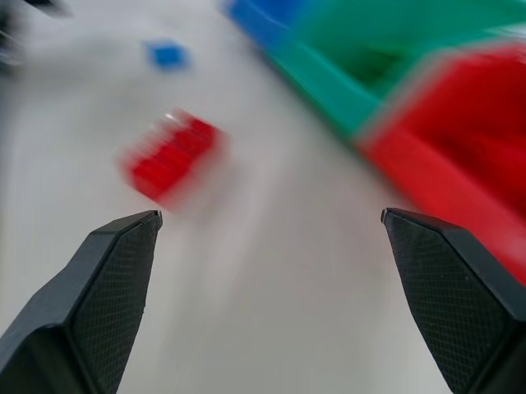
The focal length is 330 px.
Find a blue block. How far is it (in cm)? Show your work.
Position in the image: (167, 53)
Endpoints: (149, 57), (187, 51)
Span in the image = √((187 - 149)² + (57 - 51)²) = 38 px
Real span ≈ 3.5 cm
Depth = focal length · real span / span in the image = 330 · 3.5 / 38 = 30.4 cm
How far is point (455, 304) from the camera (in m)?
0.068
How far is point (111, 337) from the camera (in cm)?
6.8
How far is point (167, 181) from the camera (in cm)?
19.2
